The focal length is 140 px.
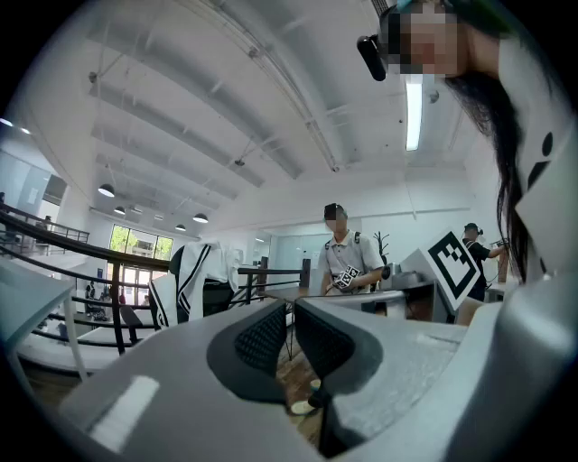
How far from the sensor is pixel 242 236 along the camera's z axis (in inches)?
175.49

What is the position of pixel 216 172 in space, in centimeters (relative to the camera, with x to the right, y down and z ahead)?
(-221.2, -175.0, 359.8)

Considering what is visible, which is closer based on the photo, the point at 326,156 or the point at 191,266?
the point at 191,266

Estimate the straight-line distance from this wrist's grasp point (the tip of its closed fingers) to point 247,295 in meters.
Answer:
1.82

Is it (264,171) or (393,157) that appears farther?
(264,171)

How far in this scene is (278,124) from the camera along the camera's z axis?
2189 mm

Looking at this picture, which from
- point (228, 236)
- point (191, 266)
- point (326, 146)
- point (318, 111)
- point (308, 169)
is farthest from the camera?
point (228, 236)

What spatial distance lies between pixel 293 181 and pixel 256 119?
6.129ft

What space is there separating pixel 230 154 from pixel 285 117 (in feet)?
5.77

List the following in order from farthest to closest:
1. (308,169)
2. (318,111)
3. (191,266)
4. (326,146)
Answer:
1. (308,169)
2. (326,146)
3. (318,111)
4. (191,266)

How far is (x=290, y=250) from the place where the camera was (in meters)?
5.00

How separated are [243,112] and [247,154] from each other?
31.85 inches

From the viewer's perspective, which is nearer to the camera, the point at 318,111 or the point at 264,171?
the point at 318,111

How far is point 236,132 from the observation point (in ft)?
7.80

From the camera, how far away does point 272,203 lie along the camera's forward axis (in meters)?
3.85

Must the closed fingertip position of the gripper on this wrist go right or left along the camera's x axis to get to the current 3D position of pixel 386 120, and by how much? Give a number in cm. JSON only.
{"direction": "right", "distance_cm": 168.3}

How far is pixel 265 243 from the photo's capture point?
192.67 inches

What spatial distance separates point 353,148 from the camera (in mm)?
2504

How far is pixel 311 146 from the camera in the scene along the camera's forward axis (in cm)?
265.0

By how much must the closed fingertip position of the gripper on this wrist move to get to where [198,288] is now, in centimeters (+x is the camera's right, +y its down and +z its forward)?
(-38.6, 18.2, 36.3)

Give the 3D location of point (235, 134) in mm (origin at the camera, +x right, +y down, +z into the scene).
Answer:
(-1181, -2070, 2447)

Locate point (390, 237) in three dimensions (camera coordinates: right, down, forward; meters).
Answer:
(1.986, 0.131, 2.349)

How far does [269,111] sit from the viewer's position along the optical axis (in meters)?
1.93

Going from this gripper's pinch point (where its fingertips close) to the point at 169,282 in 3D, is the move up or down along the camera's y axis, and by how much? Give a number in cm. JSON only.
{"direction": "down", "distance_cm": 14.6}

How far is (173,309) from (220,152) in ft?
12.07

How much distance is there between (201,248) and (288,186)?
3473 mm

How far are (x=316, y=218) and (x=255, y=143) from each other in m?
2.16
